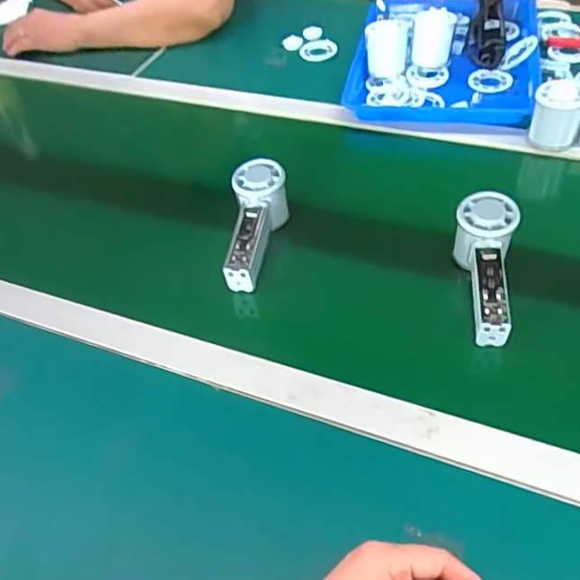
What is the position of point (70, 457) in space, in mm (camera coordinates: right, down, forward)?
(-195, 150, 479)

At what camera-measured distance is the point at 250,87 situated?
935 millimetres

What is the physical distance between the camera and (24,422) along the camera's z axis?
50.3 centimetres

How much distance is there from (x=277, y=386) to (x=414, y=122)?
1.442 ft

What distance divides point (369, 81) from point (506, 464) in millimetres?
596

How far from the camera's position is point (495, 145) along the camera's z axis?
73.0 cm

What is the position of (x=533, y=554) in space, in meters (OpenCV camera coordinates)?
(0.176, 0.191, 0.373)

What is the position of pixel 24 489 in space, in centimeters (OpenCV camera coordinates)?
(-22.5, 17.0, 45.4)

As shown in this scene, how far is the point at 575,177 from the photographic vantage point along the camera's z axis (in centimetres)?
71.6

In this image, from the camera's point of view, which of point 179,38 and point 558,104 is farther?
point 179,38

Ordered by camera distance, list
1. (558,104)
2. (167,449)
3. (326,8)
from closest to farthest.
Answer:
(167,449), (558,104), (326,8)

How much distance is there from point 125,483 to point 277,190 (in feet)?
1.143

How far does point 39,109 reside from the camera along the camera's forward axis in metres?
1.322

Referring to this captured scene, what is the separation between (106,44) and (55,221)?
513 millimetres

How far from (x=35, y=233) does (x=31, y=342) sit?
0.964 meters

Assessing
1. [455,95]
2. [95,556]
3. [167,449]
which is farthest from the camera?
[455,95]

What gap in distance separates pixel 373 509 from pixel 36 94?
1228mm

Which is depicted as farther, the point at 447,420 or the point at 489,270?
the point at 489,270

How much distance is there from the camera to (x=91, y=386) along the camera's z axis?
0.521 metres

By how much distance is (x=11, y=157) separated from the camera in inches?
54.01

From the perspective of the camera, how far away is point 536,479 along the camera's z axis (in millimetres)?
405

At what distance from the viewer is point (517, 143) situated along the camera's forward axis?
724 mm
